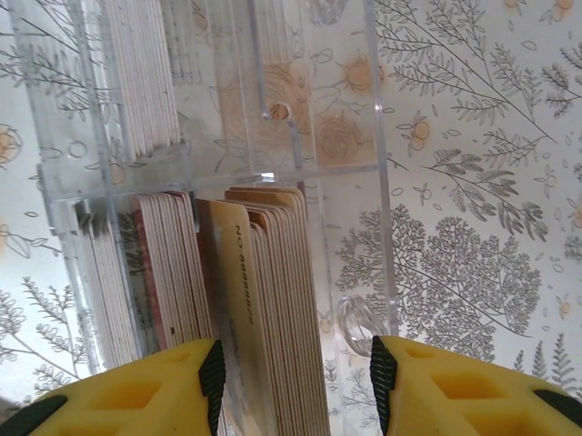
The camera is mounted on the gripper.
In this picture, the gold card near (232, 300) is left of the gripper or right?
left
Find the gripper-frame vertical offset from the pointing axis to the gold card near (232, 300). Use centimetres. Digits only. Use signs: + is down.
-0.8
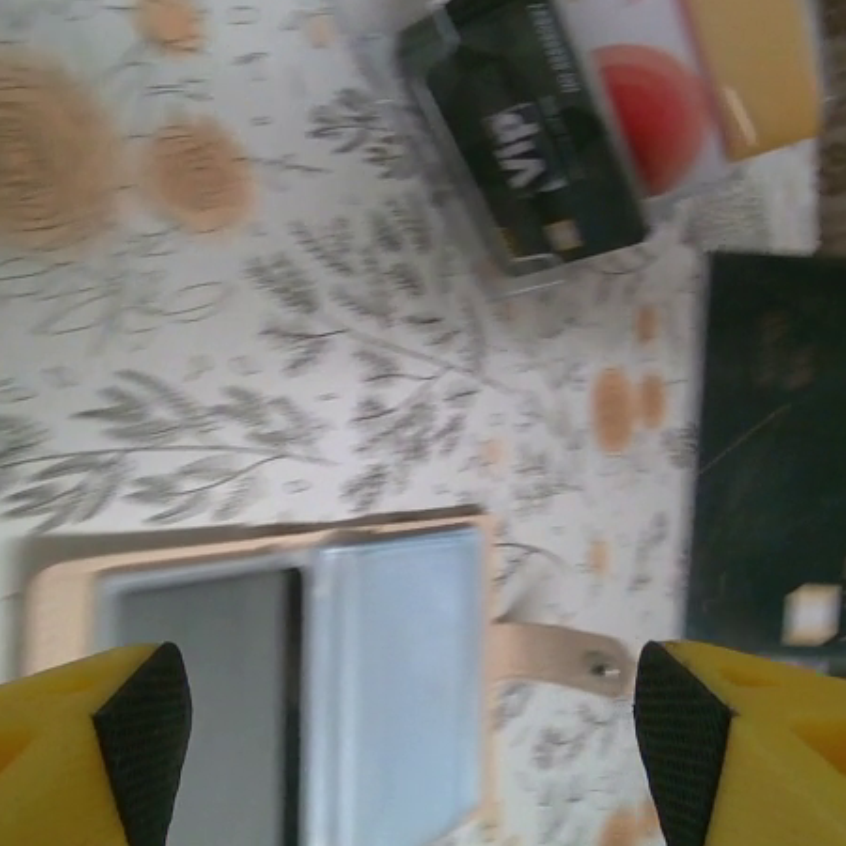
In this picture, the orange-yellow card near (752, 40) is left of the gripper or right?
right
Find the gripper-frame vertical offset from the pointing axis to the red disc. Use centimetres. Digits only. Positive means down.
-6.3
